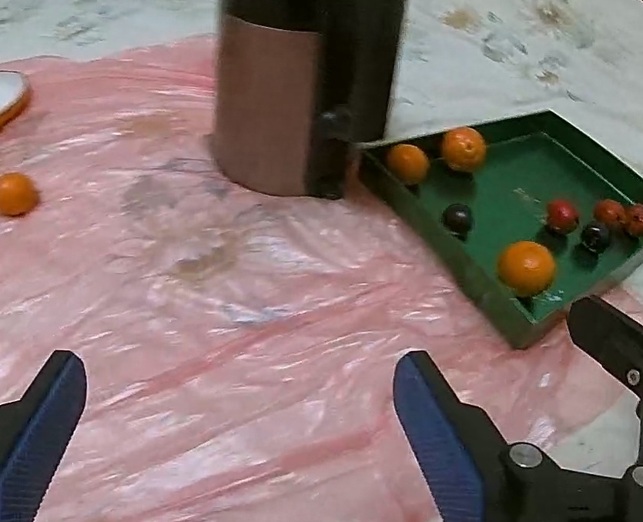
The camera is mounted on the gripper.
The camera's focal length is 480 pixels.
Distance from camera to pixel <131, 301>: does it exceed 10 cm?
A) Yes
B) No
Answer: A) Yes
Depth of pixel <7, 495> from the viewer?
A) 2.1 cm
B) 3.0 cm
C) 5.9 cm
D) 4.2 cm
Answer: C) 5.9 cm
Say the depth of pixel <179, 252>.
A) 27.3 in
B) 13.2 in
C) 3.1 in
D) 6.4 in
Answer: B) 13.2 in
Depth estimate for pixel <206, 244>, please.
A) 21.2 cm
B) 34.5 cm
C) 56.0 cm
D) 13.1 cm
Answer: B) 34.5 cm
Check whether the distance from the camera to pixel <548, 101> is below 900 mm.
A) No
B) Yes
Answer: B) Yes
